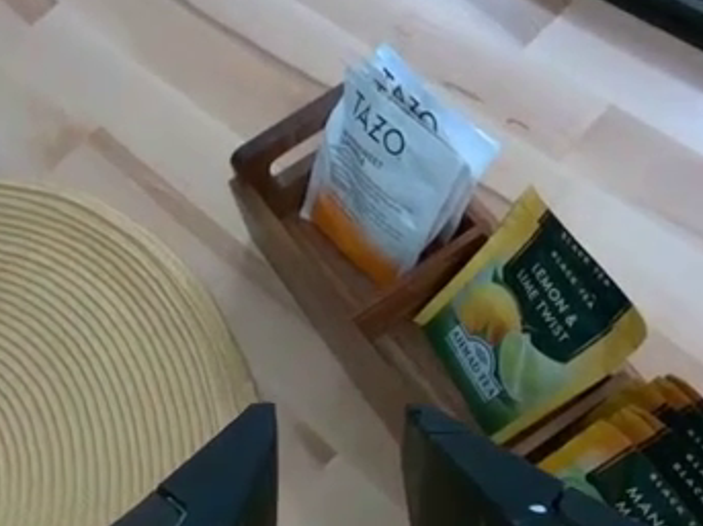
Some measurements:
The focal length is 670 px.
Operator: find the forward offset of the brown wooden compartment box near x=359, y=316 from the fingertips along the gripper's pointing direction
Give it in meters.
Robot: Approximately 0.154m.
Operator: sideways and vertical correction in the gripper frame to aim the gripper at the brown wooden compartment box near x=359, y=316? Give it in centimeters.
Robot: 1.7cm right, then 3.4cm down.
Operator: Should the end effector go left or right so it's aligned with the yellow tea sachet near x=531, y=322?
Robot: Right.
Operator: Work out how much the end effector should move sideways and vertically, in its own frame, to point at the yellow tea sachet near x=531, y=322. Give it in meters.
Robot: 0.078m right, then 0.029m down.
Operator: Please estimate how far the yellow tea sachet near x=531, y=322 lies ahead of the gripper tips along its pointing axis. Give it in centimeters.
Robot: Approximately 13.2cm.
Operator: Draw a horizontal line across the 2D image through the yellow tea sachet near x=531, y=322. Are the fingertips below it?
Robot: Yes.
